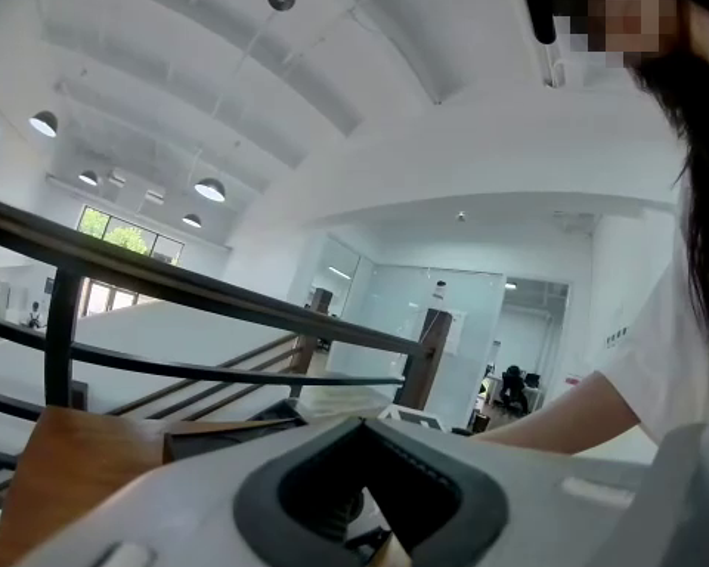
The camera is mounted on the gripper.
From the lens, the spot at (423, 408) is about 1.4 m away.
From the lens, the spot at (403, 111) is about 2.4 m away.
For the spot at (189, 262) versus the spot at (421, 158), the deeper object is the spot at (189, 262).
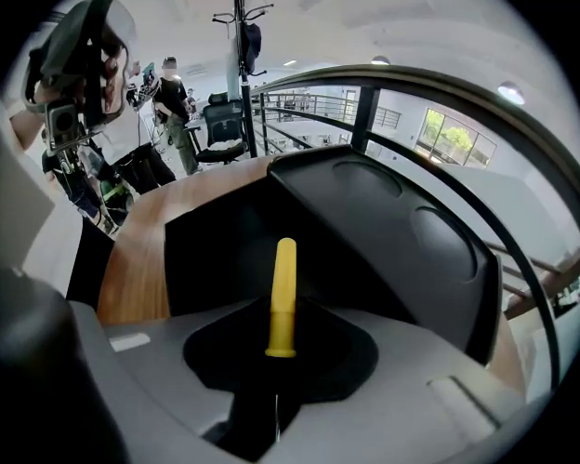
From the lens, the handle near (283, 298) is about 0.1 m away.
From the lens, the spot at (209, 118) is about 1.3 m away.
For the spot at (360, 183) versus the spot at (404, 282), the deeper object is the spot at (360, 183).
